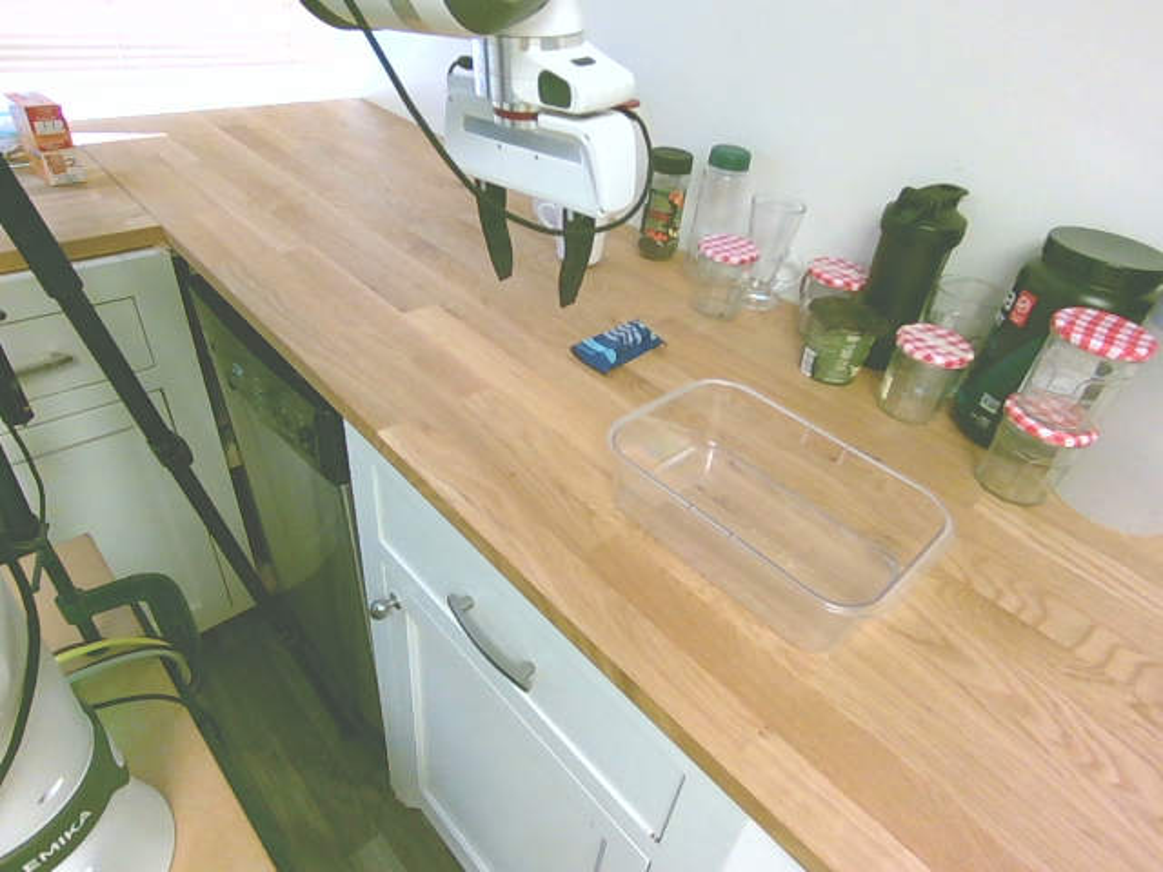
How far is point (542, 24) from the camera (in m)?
0.509
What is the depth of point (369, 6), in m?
0.466
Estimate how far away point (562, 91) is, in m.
0.514
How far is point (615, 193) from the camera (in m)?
0.548
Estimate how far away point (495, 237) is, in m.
0.670
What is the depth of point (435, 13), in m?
0.445
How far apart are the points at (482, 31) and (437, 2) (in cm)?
3.3
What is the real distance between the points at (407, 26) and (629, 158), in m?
0.181
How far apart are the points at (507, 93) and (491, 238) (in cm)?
15.7
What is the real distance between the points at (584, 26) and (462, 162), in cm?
16.7
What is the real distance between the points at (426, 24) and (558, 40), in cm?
10.4
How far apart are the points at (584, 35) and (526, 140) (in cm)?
9.0
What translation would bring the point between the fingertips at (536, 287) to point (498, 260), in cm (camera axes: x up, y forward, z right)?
2.7, 0.3, -3.7
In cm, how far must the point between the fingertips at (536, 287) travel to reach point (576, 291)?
5.1
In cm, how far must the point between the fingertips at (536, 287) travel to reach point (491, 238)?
6.3
